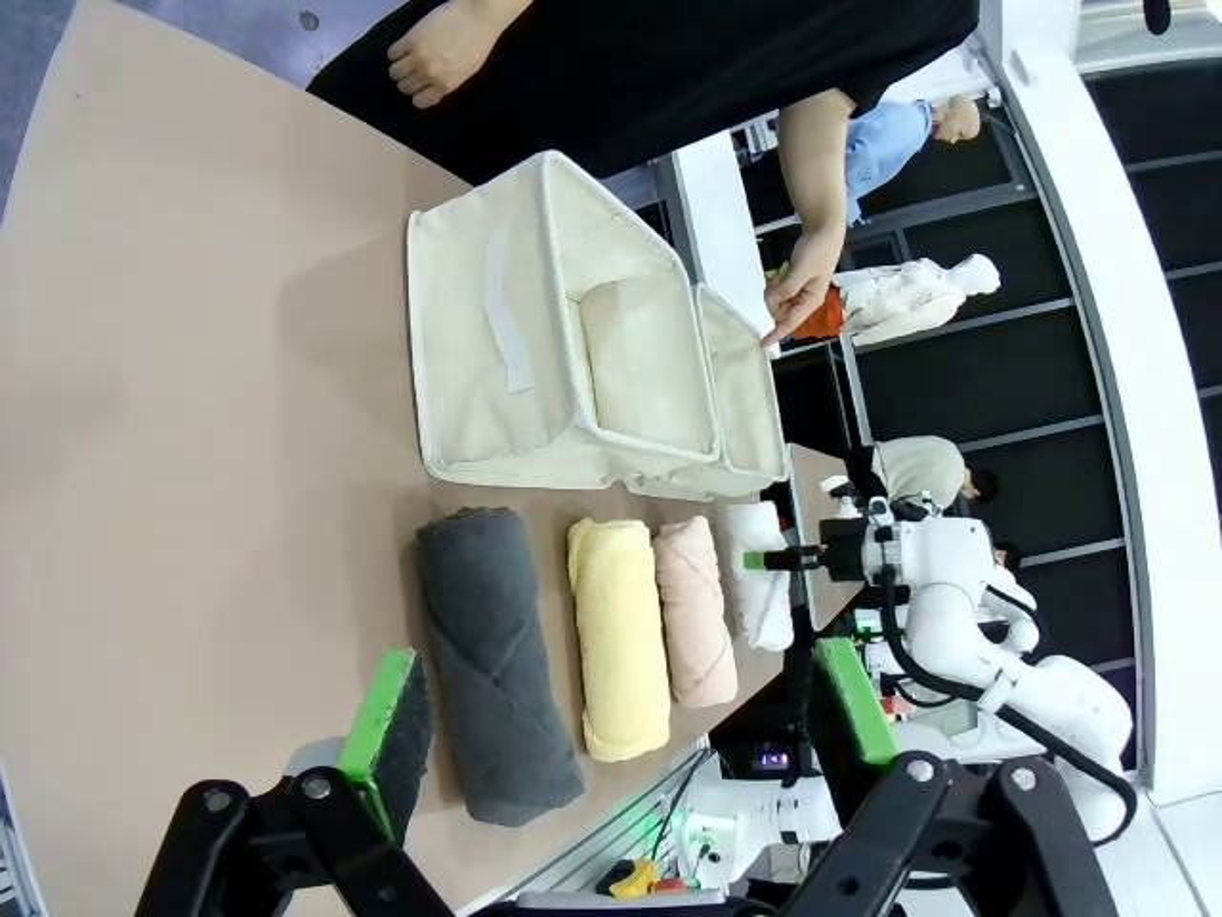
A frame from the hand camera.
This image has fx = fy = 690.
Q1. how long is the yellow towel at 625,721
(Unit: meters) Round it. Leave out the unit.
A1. 0.21

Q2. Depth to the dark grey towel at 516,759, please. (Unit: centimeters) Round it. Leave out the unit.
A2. 41

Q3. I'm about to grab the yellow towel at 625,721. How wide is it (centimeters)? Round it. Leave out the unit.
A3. 7

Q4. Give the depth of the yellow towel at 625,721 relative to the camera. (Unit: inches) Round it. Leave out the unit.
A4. 22

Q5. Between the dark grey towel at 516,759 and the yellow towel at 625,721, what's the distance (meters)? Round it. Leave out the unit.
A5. 0.18

